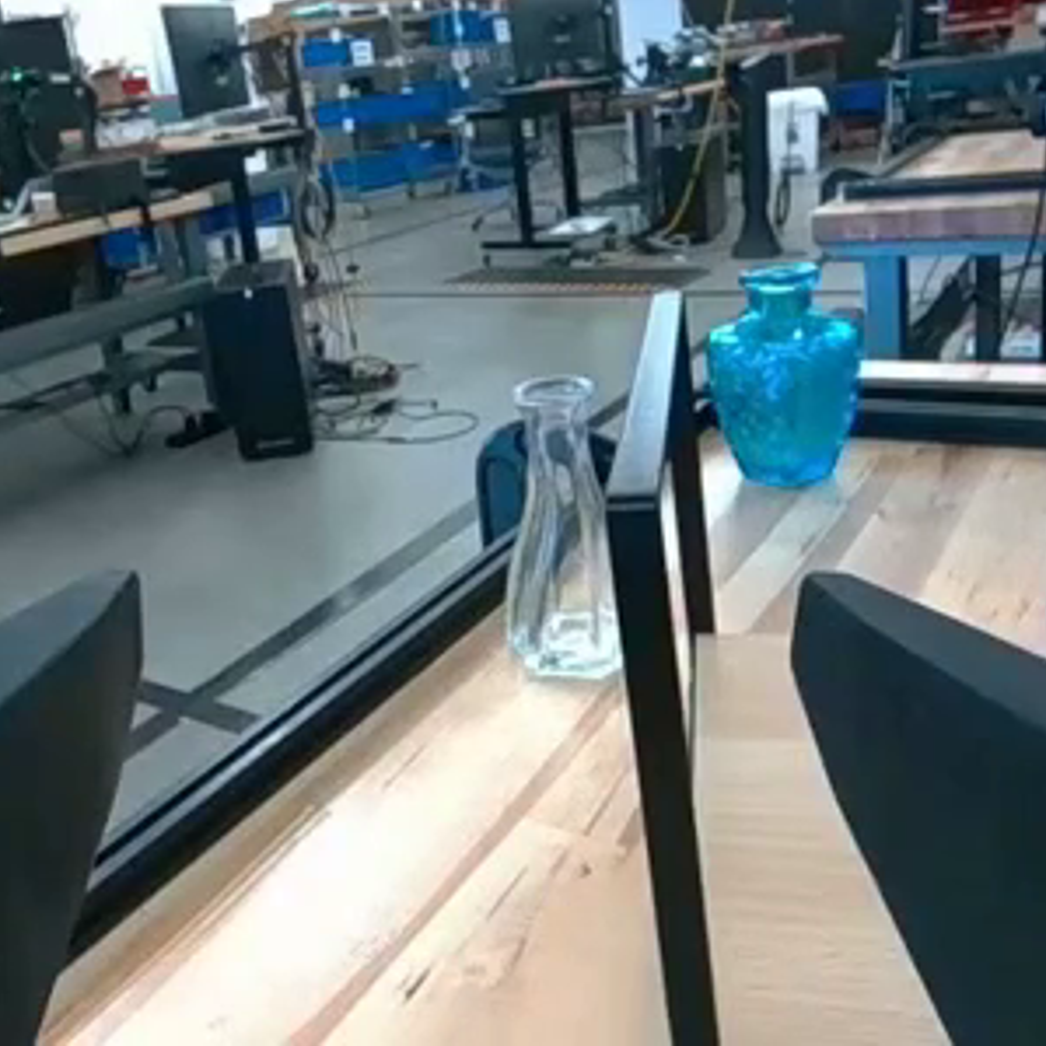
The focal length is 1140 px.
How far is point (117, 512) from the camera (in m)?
3.500
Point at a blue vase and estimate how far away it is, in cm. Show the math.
Location: (788, 348)
Endpoints: (785, 267), (785, 484)
Size in the image = 484 - 267 = 217 px
True size ≈ 13.1 cm
Depth = focal length * true size / size in the image = 1140 * 13.1 / 217 = 68.8 cm
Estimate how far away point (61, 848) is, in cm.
8.6
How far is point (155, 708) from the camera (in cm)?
232.0
